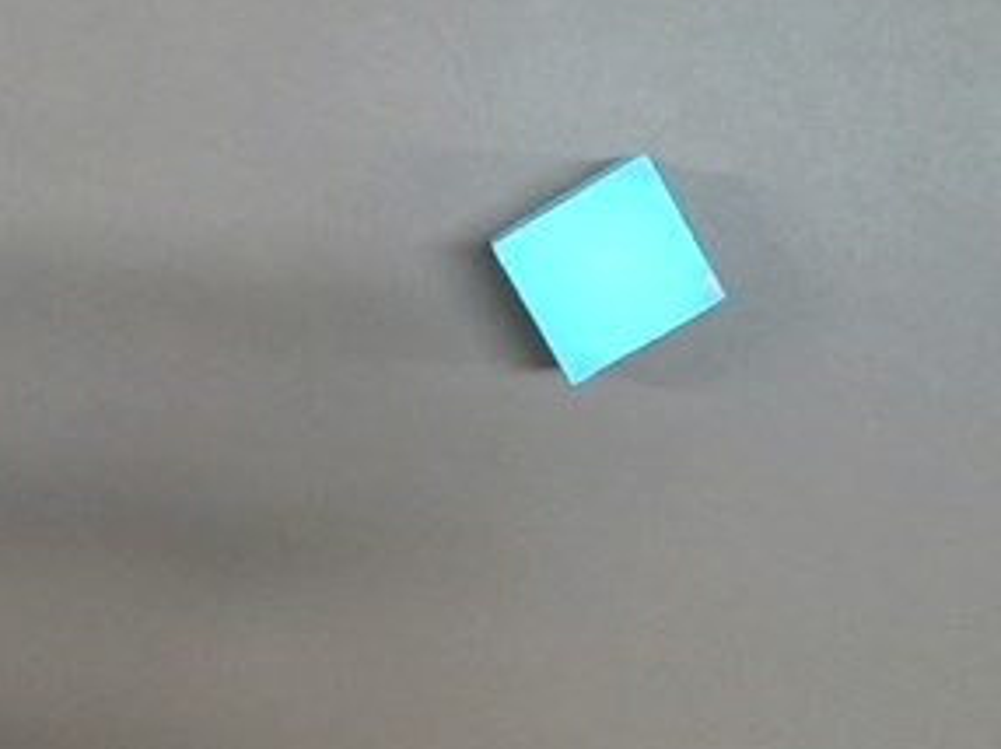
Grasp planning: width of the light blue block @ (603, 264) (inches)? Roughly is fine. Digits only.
2
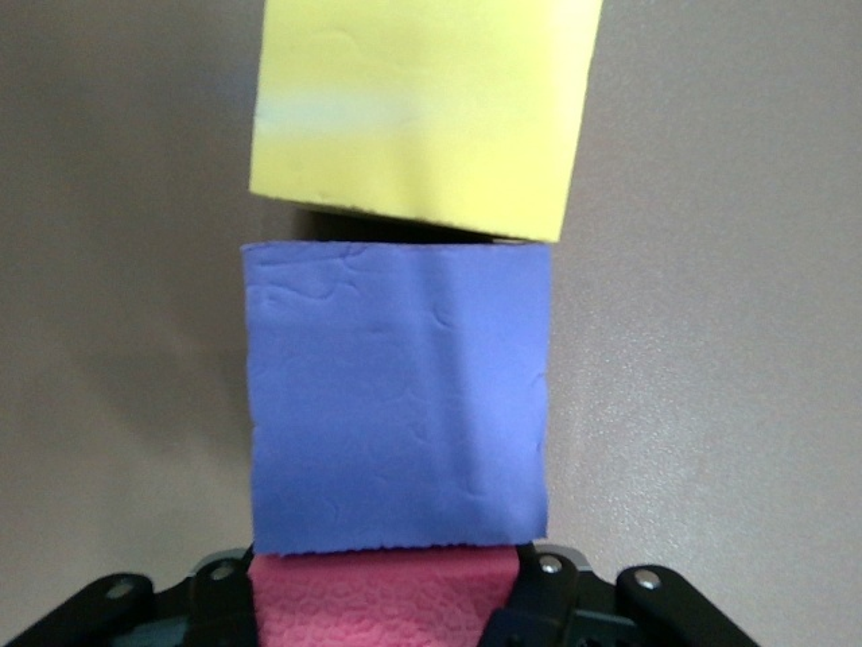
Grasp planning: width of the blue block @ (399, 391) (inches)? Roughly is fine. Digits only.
2
